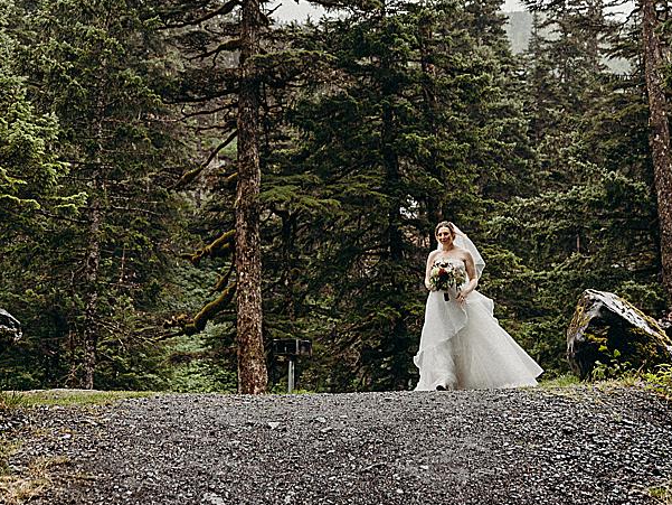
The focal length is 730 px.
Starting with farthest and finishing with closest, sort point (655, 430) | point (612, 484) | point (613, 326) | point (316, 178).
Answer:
point (316, 178) → point (613, 326) → point (655, 430) → point (612, 484)

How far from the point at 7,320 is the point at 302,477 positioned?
4.04 metres

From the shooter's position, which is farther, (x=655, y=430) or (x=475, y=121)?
(x=475, y=121)

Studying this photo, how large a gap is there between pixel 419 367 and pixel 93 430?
5628 millimetres

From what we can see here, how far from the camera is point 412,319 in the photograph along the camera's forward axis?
17.3 m

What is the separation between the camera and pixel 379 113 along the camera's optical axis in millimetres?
16894

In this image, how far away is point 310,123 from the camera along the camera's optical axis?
16894mm

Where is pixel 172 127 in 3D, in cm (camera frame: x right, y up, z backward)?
(-463, 356, -1994)

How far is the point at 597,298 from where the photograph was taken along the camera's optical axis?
37.7 feet

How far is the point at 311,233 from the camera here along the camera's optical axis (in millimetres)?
17630

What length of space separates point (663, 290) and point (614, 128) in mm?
4189

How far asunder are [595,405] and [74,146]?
13437 mm

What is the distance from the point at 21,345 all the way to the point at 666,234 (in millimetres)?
15192

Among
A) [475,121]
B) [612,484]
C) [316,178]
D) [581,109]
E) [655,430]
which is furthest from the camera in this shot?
[581,109]

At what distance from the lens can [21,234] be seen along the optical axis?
16241 mm

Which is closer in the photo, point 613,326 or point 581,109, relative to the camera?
point 613,326

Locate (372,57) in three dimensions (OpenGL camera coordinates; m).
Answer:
(0.84, 4.70, -17.15)

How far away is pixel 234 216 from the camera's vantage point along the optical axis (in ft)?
53.3

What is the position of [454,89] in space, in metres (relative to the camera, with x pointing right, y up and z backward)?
(2.85, 4.08, -17.89)

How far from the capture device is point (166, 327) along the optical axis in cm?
1676

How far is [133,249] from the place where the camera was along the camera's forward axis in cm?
1831

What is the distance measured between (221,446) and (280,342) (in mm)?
9349

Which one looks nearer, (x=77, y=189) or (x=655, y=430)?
(x=655, y=430)
